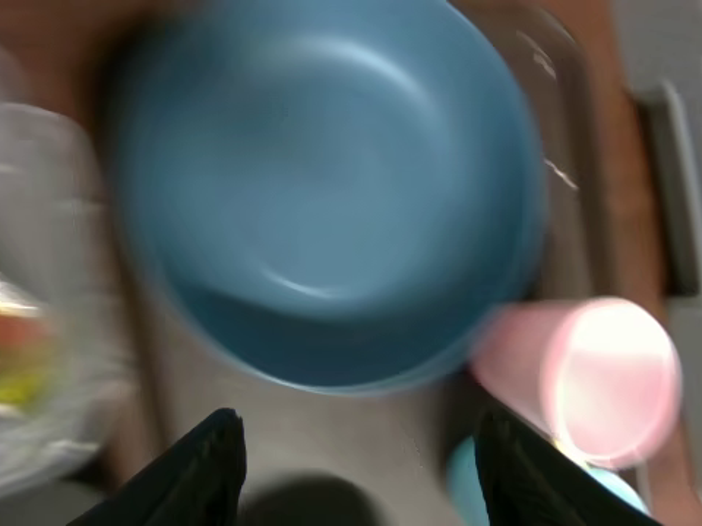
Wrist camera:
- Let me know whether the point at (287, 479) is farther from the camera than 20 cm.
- Yes.
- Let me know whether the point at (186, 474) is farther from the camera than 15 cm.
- No.
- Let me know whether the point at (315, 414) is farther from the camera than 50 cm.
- No.
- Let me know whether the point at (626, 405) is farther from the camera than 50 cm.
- No.
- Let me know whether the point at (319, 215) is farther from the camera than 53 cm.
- No.
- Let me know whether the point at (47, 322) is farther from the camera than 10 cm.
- Yes.
